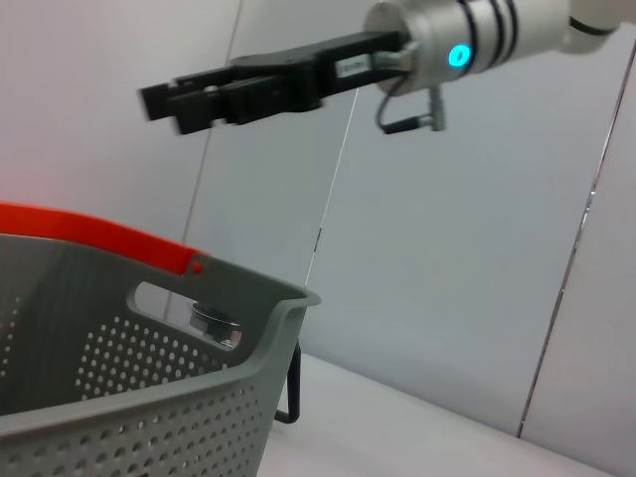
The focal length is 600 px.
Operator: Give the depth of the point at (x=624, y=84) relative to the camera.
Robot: About 86.9 cm.
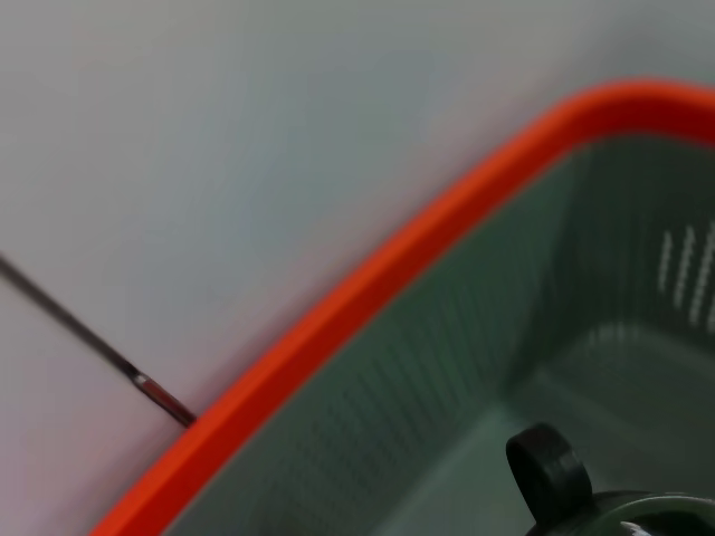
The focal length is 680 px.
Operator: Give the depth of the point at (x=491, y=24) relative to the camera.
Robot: About 28.0 cm.
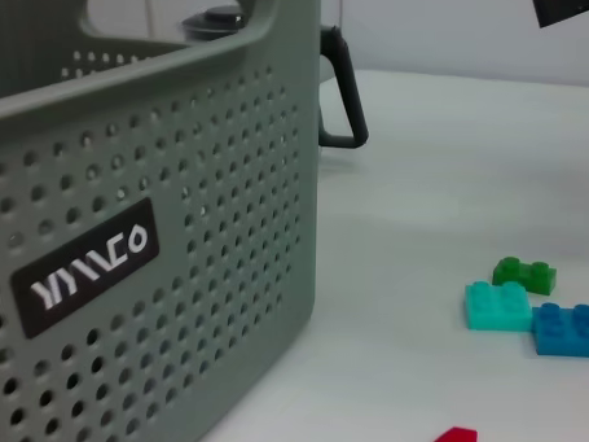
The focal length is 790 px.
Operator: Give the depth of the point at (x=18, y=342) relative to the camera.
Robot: About 22.3 cm.
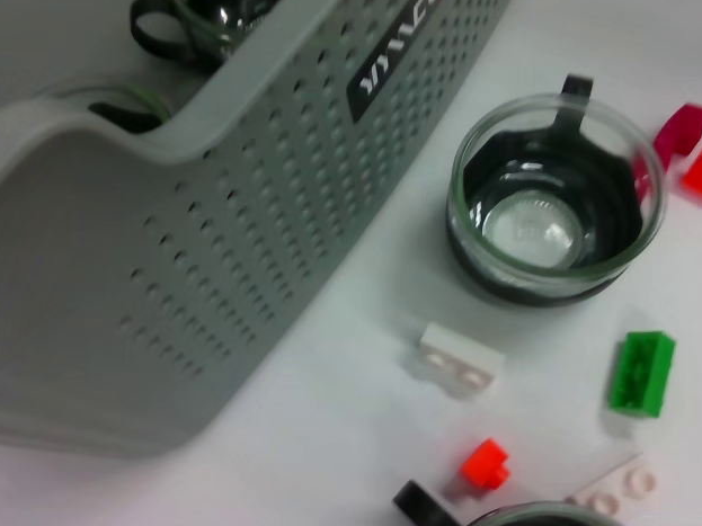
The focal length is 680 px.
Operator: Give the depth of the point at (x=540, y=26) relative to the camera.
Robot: About 33.6 cm.
